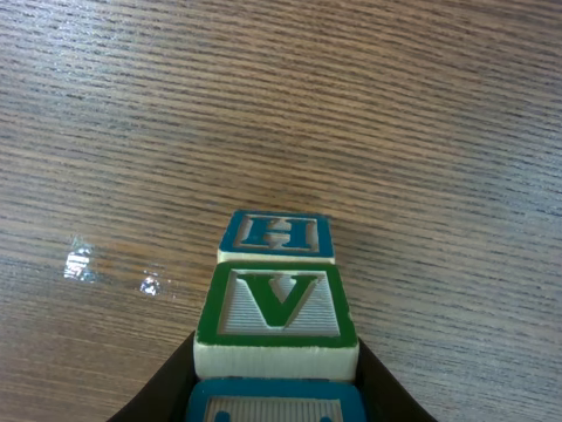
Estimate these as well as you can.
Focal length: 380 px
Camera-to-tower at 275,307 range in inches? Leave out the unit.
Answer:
3.2
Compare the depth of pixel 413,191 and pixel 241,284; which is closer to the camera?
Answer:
pixel 241,284
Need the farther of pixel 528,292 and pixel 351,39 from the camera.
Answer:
pixel 528,292
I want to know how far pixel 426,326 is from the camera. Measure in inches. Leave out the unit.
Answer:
5.4
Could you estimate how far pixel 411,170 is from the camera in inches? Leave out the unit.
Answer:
4.6
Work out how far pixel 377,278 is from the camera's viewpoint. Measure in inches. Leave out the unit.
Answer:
5.1
